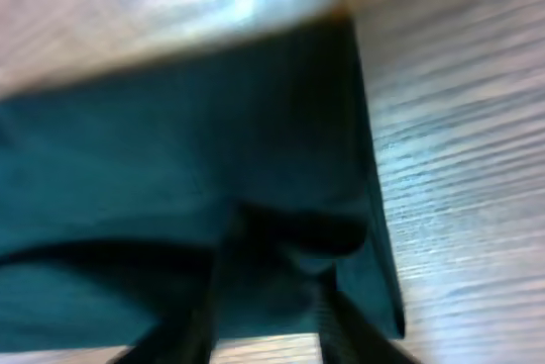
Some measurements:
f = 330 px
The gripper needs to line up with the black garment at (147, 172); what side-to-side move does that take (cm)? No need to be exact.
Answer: 5 cm to the left.
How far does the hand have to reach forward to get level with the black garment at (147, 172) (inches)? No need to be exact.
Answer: 2 in.
